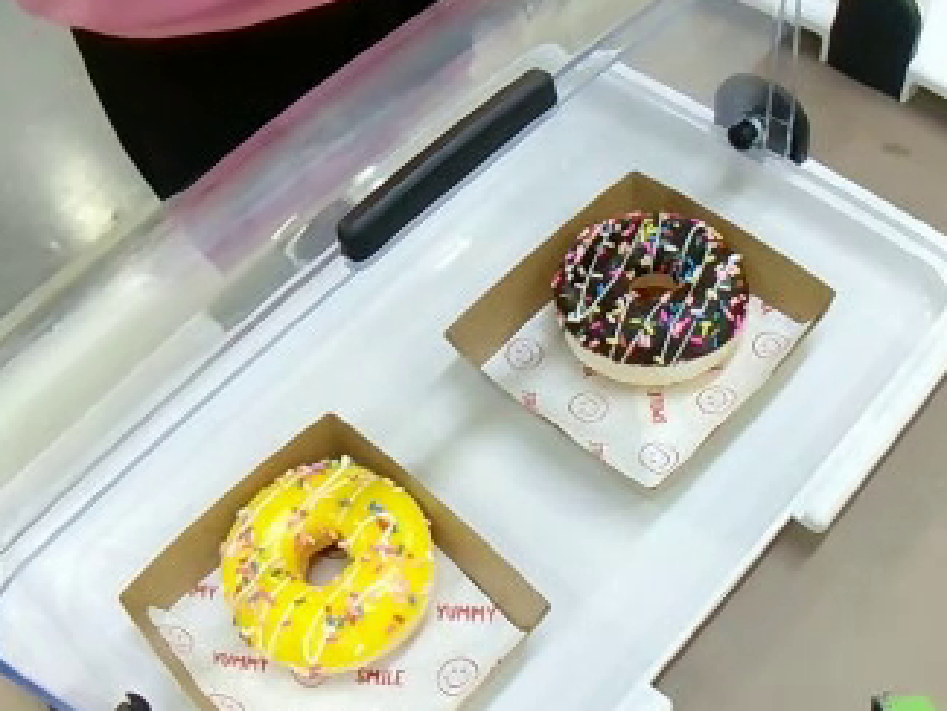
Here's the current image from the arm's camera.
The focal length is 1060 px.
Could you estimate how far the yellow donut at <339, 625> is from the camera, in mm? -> around 421 millimeters
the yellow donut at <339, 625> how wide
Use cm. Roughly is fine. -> around 9 centimeters
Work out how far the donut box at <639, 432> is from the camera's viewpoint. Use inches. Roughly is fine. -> around 19 inches
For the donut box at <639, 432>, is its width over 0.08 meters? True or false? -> true
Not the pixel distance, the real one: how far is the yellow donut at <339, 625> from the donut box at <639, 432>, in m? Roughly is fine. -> around 0.16 meters
